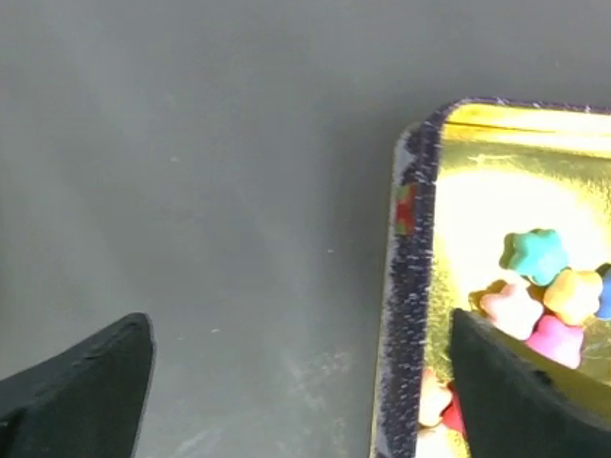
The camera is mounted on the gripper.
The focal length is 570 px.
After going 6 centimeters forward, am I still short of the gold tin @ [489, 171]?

Yes.

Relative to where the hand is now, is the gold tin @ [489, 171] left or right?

right

